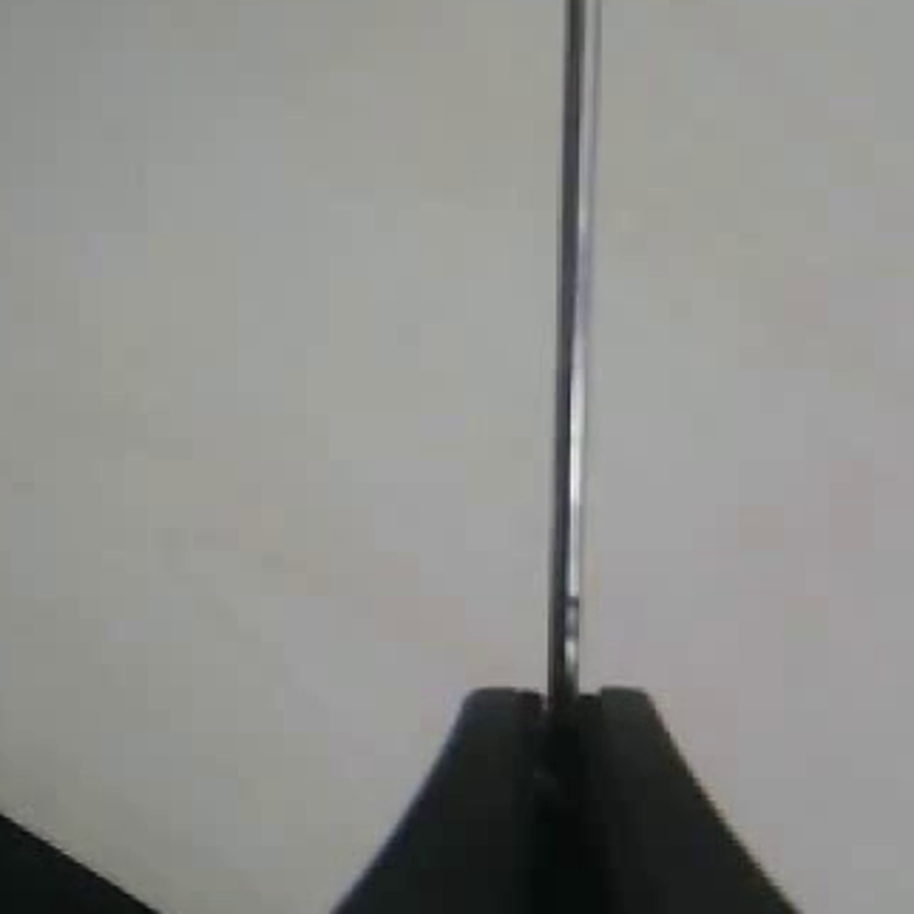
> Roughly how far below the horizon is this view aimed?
approximately 73 deg
